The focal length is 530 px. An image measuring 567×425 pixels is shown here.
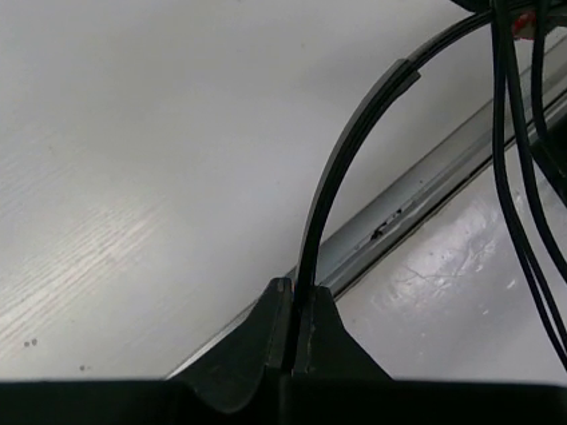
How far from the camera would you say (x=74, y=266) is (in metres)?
0.397

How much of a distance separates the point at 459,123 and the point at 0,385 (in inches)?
18.34

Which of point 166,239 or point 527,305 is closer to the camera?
point 166,239

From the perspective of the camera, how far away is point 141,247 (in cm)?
40.6

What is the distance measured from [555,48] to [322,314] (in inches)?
18.51

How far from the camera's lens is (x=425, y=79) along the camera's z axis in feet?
1.489

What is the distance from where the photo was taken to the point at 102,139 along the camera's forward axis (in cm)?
40.6

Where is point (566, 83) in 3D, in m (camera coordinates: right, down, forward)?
(0.264, -0.121, 0.474)

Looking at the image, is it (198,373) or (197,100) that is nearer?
(198,373)

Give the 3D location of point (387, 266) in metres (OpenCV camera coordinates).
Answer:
(0.087, 0.045, 0.435)

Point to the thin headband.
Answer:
(343, 170)

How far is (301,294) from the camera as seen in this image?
5.05 inches

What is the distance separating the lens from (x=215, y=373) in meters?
0.082

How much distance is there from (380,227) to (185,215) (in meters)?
0.161

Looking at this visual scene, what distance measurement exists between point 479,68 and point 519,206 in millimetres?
128

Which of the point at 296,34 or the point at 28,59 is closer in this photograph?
the point at 28,59

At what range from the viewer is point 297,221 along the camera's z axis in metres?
0.428

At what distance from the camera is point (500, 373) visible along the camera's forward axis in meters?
0.443
